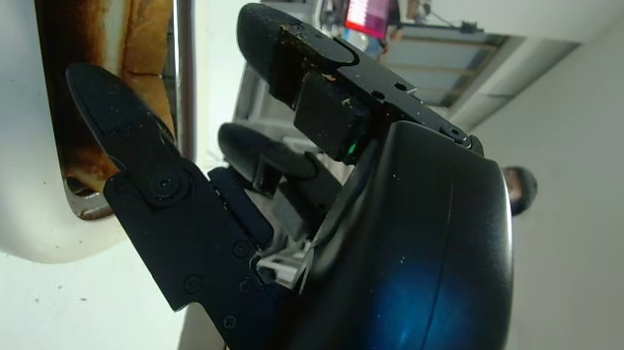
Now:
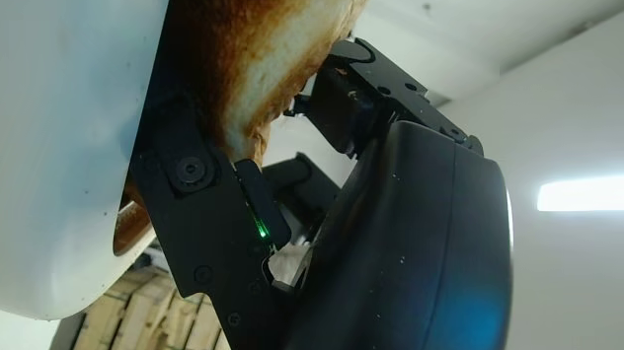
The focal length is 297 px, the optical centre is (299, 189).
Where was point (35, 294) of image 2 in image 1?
[12, 237]
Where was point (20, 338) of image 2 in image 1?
[150, 334]
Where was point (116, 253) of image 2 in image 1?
[83, 219]
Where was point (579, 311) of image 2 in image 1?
out of view
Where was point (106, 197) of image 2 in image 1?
[37, 170]
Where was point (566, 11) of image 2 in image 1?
out of view
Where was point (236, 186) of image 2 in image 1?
moved
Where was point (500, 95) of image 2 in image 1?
out of view
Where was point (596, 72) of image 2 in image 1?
out of view
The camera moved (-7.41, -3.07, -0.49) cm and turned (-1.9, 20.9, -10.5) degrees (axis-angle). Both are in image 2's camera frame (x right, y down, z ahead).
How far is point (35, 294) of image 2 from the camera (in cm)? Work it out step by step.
In image 1: (12, 237)
Lens distortion: small
With the camera's turn undone = (12, 237) rotated by (1.9, -20.9, 10.5) degrees = (-342, 152)
Shift in x = -342 - 35 = -377 px
Pixels from centre = -342 - 299 = -641 px
Depth = (focal length * move right - pixels from centre * move ahead) / shift = (297 * (-7.41) - (-641) * (-0.49)) / (-377) = (-2200.77 - 314.09) / (-377) = -2514.86 / (-377) = 6.7 cm
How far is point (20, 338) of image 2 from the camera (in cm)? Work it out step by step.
In image 1: (150, 334)
Lens distortion: too large to triangulate
Estimated depth: about 34.7 cm
